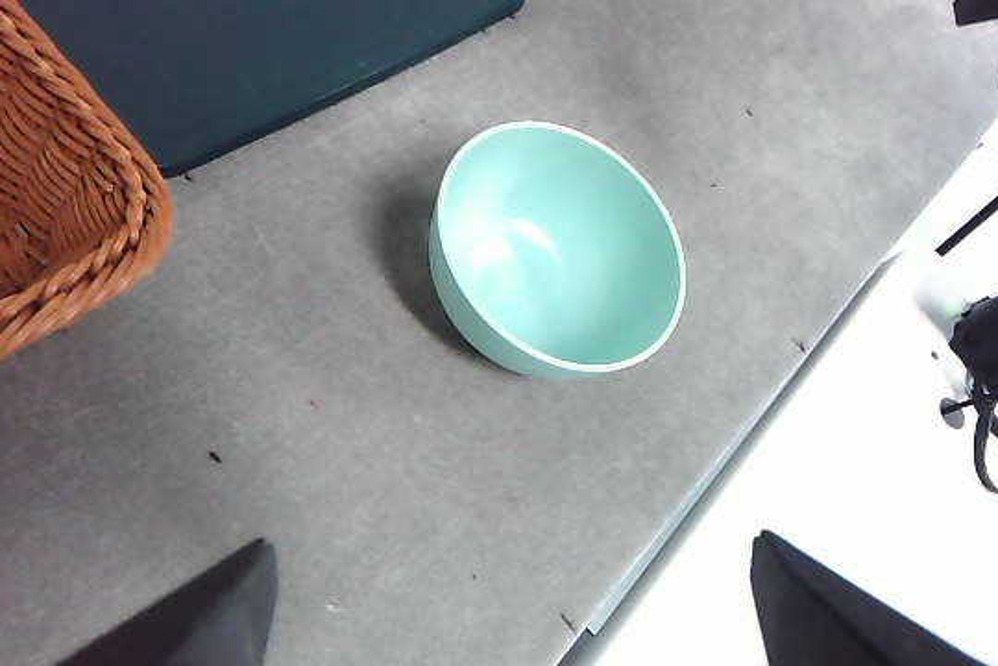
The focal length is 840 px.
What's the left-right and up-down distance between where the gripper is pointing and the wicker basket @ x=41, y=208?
6.7in left and 0.6in up, roughly.
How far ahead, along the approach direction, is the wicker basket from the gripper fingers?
Around 7.8in to go.
